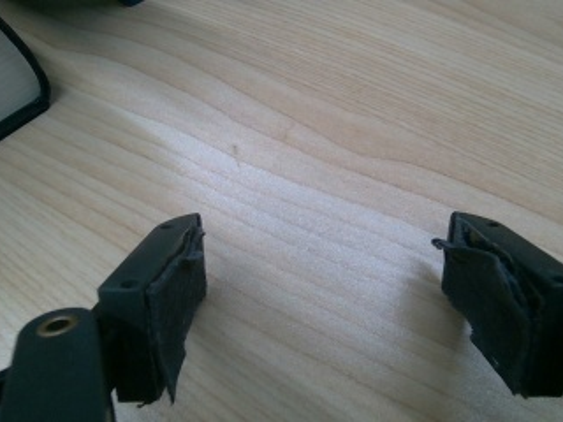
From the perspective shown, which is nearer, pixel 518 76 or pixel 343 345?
pixel 343 345

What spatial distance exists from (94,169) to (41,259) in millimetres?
33

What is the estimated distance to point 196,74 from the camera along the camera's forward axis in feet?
0.495

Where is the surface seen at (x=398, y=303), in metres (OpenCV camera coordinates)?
(0.032, 0.025, 0.103)

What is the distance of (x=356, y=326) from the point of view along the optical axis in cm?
10.0

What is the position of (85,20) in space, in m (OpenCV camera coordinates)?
(-0.086, -0.084, 0.170)

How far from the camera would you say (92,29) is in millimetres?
167

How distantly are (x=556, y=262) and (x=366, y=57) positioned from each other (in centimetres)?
11.6

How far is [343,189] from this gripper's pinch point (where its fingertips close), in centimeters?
1.9

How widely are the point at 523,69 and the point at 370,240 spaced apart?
0.103 m

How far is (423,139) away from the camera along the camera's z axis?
13.2 cm

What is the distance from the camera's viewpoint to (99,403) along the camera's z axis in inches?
1.81

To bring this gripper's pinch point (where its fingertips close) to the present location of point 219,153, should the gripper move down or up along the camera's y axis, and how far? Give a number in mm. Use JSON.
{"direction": "up", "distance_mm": 26}

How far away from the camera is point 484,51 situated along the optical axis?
155 mm

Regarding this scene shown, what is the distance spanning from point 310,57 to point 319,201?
0.227ft

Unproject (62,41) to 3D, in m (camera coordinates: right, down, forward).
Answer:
(-0.092, -0.072, 0.163)

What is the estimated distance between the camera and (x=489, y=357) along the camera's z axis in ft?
0.242

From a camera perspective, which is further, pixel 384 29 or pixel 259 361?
pixel 384 29

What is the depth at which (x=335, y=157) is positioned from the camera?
0.422ft

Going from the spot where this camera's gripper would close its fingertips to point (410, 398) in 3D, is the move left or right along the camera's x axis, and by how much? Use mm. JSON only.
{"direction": "right", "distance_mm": 19}

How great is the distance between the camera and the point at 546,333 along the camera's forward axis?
6.1 cm

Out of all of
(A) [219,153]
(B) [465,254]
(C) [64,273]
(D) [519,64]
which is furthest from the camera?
(D) [519,64]

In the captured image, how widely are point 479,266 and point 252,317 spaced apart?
5.7 centimetres

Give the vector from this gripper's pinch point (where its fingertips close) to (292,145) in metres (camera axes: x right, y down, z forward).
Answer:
(-0.008, -0.029, 0.020)

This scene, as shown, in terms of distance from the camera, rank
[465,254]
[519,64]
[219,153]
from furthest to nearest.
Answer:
[519,64] → [219,153] → [465,254]

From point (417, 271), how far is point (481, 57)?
10.2 centimetres

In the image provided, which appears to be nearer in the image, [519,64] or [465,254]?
[465,254]
